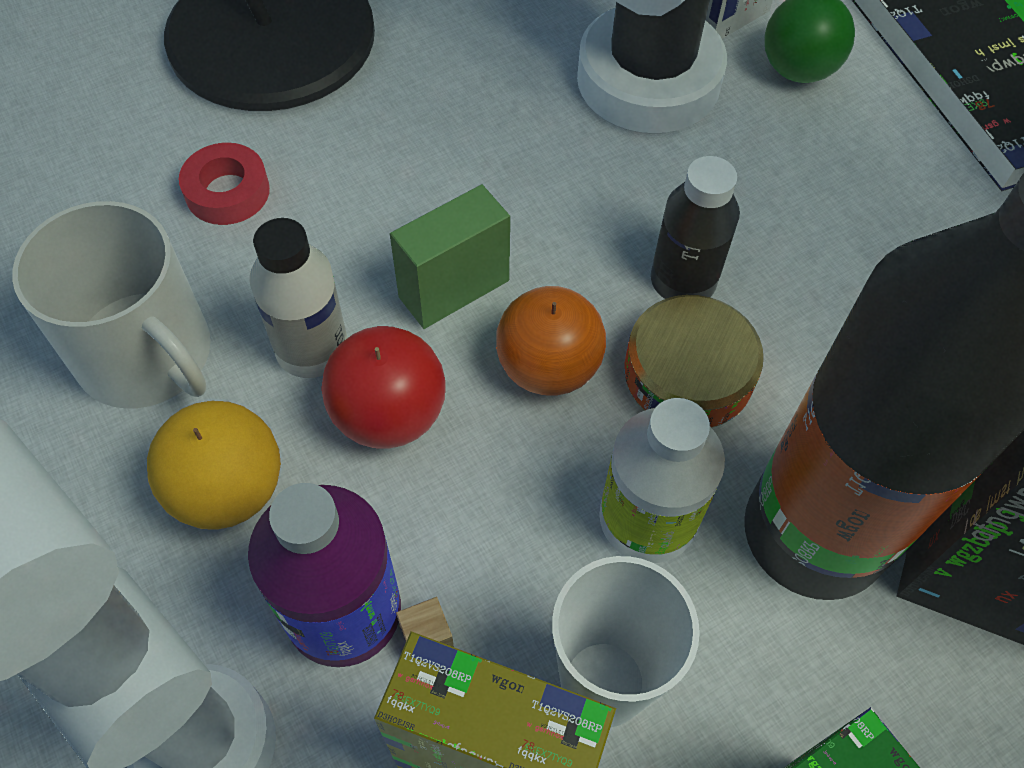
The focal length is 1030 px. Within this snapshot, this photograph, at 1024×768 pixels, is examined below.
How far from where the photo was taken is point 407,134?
77.8cm

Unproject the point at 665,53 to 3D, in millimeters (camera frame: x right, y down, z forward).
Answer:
(110, -237, 740)

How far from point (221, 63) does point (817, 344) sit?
489 millimetres

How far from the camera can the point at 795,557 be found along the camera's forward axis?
22.49 inches

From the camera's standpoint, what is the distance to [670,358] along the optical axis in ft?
2.109

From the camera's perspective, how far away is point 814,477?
507 mm

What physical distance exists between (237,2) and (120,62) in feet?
0.339

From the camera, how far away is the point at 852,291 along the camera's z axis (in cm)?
71.3

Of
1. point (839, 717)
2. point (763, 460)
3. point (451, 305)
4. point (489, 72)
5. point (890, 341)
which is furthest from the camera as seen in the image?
point (489, 72)

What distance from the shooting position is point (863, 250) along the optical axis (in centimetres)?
73.0

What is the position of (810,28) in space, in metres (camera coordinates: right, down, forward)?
(0.219, -0.261, 0.756)

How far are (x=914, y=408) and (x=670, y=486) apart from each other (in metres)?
0.149

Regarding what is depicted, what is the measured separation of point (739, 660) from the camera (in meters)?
0.586

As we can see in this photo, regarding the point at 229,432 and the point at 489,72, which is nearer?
the point at 229,432

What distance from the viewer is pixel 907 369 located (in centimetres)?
40.6

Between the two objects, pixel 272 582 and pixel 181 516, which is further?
pixel 181 516

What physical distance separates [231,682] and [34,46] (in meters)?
0.557
